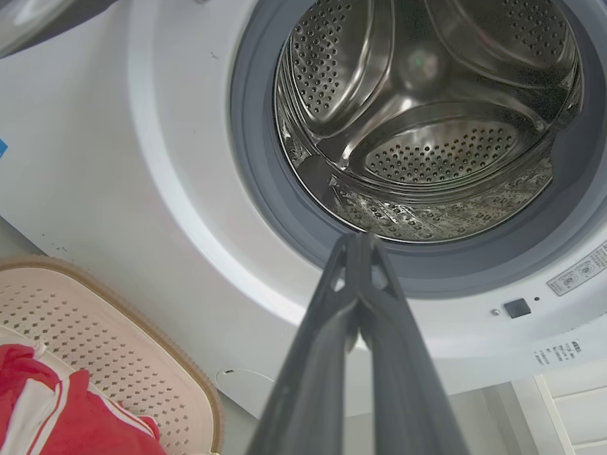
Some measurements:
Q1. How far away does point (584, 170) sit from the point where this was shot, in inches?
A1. 11.3 in

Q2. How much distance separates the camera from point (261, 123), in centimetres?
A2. 33.5 cm

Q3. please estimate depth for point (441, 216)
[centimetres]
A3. 68.0 cm

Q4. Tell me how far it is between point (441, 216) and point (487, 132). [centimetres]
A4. 18.4 cm

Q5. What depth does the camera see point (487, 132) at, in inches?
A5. 25.3 in

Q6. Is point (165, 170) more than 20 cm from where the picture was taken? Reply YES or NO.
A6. YES

